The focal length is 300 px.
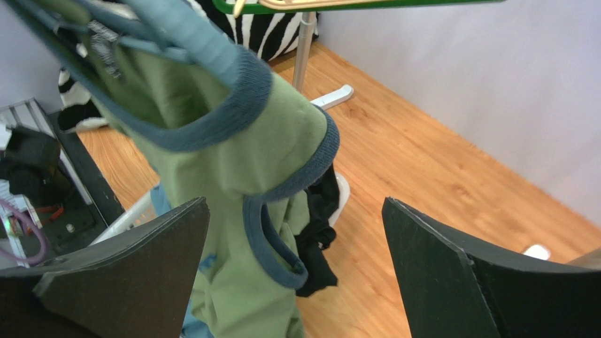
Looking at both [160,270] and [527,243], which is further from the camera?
[527,243]

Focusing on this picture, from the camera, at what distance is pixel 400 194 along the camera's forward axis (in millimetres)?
630

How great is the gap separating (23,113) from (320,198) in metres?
0.72

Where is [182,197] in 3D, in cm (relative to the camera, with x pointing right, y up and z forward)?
(-8.8, -2.3, 23.3)

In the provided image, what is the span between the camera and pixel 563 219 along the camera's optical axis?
62.4 cm

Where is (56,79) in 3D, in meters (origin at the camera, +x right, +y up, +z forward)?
(-0.568, 0.209, 0.707)

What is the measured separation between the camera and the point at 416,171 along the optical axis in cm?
67.1

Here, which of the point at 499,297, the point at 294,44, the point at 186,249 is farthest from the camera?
the point at 294,44

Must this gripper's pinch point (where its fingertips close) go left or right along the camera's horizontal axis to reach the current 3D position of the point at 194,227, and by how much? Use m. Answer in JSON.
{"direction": "left", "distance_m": 0.043}

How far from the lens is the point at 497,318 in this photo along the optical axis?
64 millimetres

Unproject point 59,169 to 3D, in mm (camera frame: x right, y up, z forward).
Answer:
(-421, -2, 532)

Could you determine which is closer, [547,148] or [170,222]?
[170,222]

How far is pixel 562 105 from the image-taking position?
56.4 cm

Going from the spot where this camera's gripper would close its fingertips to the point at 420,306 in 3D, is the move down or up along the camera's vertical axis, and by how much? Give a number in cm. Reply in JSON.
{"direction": "down", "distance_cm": 3.1}

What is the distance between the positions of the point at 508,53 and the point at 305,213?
20.80 inches

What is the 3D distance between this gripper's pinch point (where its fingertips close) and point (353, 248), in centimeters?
43.4

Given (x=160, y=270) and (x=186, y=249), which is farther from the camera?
(x=186, y=249)

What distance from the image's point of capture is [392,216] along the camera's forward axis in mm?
134

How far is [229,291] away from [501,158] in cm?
69.5

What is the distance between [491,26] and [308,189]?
1.628 feet

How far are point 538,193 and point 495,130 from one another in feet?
0.55

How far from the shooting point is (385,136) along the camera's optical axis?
729mm

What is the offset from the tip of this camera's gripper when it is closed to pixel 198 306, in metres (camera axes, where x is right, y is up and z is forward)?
(-0.118, -0.150, 0.213)

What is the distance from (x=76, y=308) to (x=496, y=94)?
2.530 ft

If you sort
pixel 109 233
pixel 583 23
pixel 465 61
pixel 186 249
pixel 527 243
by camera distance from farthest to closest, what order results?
pixel 465 61 > pixel 527 243 > pixel 583 23 > pixel 109 233 > pixel 186 249

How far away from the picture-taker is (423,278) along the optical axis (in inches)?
3.99

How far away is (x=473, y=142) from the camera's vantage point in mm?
736
